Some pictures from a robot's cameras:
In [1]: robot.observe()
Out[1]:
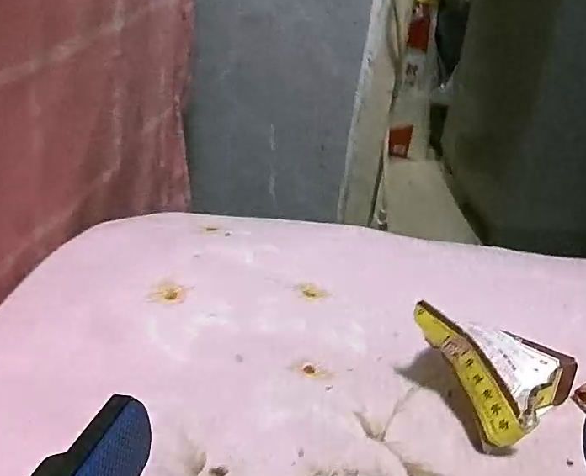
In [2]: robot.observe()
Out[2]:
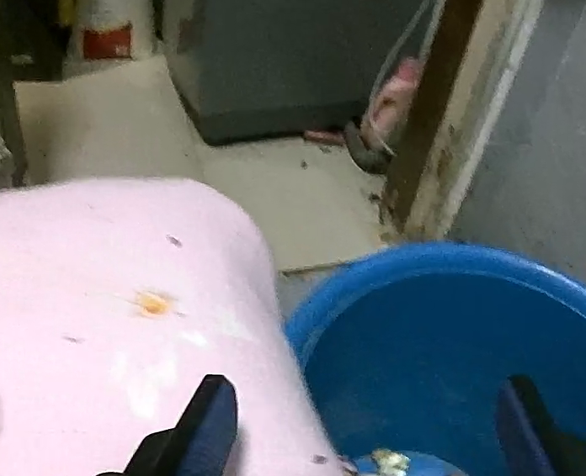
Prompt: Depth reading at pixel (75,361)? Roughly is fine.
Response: Approx. 158mm.

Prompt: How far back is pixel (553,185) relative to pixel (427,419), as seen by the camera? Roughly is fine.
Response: Approx. 283mm.

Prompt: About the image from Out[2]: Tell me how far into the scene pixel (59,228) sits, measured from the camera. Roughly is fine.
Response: Approx. 205mm.

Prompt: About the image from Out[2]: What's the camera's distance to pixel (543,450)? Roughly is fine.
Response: Approx. 81mm.

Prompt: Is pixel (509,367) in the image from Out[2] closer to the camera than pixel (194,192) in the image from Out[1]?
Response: Yes.

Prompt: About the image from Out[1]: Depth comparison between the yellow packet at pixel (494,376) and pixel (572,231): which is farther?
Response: Pixel (572,231).

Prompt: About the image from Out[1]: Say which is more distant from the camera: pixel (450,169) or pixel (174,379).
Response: Pixel (450,169).

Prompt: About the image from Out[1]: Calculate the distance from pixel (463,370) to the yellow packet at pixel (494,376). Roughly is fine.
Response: Approx. 15mm.

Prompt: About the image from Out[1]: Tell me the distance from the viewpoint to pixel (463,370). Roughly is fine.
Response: Approx. 191mm.

